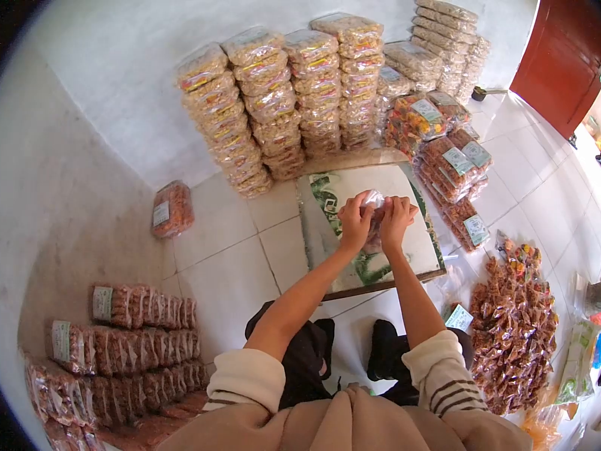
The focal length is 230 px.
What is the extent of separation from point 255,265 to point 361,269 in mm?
428

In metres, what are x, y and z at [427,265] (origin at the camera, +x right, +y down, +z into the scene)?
(0.360, 0.113, 0.578)

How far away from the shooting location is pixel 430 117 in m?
0.674

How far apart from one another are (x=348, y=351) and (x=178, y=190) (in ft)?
3.142

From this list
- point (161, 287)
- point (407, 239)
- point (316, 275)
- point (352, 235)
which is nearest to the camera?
point (316, 275)

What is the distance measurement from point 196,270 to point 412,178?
2.938 ft

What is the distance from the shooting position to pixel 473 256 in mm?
706

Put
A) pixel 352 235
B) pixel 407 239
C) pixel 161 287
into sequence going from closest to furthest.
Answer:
pixel 352 235, pixel 407 239, pixel 161 287

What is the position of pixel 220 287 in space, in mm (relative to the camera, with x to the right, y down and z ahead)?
(-314, 237, 831)

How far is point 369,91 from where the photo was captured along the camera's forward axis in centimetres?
68.5

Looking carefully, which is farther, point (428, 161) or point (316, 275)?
point (428, 161)

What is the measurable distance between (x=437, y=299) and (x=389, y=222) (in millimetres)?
464

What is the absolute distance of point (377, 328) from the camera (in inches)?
26.25

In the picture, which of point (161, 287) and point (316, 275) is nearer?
point (316, 275)

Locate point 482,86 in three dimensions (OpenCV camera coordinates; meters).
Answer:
(1.308, -1.057, 1.054)

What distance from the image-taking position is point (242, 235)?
898 mm

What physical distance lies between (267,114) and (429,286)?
2.584ft

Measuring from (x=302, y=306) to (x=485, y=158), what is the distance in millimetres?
824

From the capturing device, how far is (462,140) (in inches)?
26.30

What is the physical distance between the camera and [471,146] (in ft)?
2.125

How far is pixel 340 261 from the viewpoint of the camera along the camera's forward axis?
0.410m

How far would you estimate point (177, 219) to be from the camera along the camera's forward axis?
0.844m

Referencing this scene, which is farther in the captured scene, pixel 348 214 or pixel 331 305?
pixel 331 305
